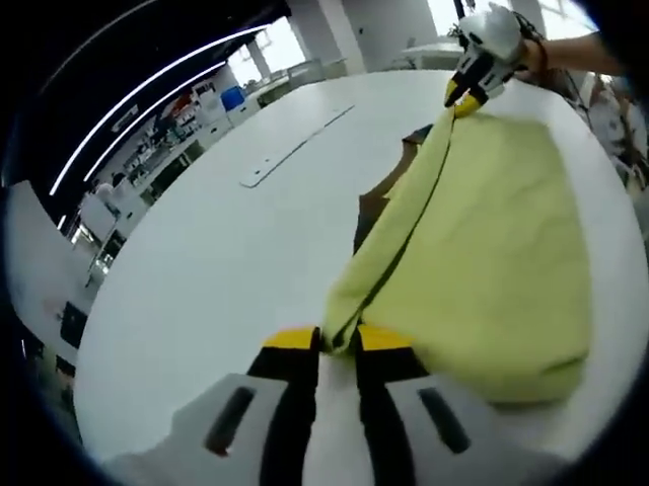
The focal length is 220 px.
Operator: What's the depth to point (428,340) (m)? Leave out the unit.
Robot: 0.104
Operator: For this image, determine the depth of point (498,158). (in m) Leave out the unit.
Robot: 0.171
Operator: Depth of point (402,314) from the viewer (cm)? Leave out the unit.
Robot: 11.9
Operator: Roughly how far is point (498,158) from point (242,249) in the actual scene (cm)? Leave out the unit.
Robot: 30.2
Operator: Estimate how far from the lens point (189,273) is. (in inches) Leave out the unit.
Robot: 9.2
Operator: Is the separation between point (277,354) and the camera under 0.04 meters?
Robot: No
